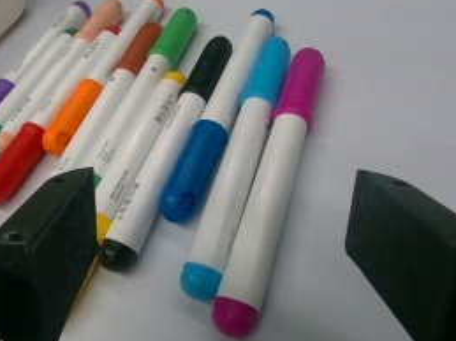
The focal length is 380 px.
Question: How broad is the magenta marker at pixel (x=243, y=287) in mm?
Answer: 15 mm

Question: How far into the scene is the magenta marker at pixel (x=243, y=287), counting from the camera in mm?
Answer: 129 mm

